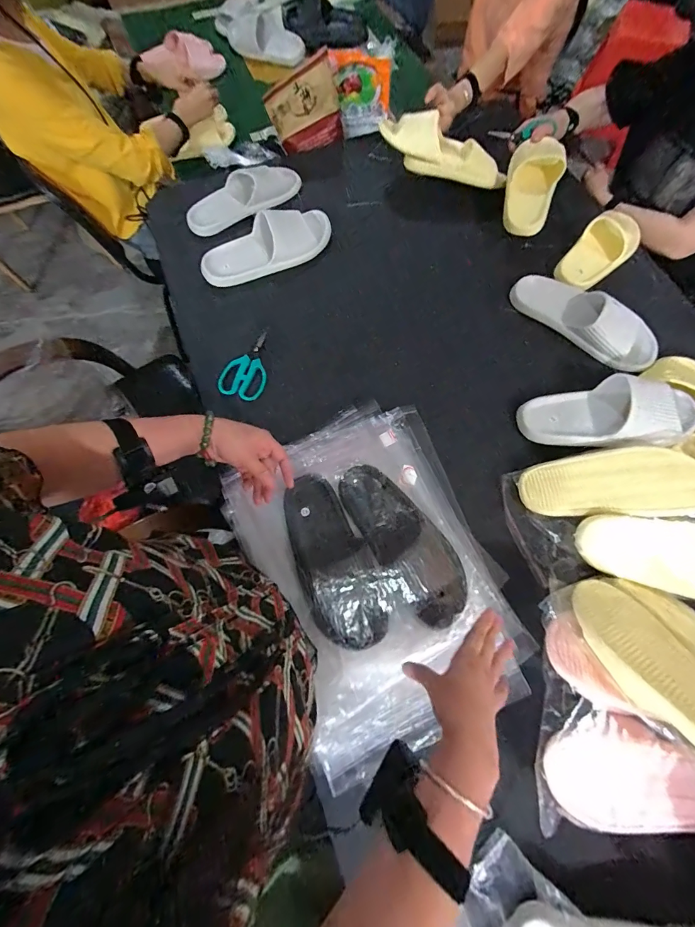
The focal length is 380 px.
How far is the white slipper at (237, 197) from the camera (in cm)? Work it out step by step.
Edges: (186, 222), (295, 171)
Actual span parallel to the image plane ~ 27.1 cm
Span in pixels = sqrt((295 - 186)**2 + (222 - 171)**2) = 120 px
Depth = focal length * actual span / span in pixels = 380 * 27.1 / 120 = 85.8 cm
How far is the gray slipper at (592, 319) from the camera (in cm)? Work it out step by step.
Edges: (519, 278), (654, 361)
Actual span parallel to the image plane ~ 30.1 cm
Span in pixels = sqrt((654 - 519)**2 + (361 - 278)**2) = 158 px
Depth = focal length * actual span / span in pixels = 380 * 30.1 / 158 = 72.4 cm
